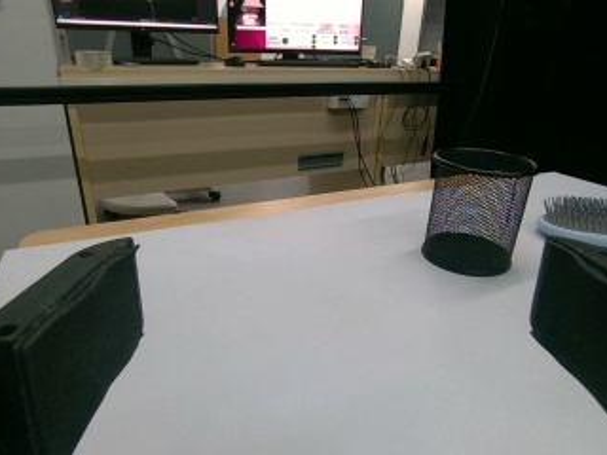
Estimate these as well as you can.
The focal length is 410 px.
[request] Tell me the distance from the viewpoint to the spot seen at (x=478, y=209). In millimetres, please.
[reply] ~352 millimeters
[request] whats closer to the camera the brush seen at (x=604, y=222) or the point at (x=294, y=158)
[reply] the brush seen at (x=604, y=222)
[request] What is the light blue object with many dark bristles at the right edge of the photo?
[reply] It is a hairbrush.
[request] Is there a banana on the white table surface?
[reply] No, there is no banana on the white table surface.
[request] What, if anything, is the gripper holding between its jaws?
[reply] The gripper is not holding anything between its jaws.
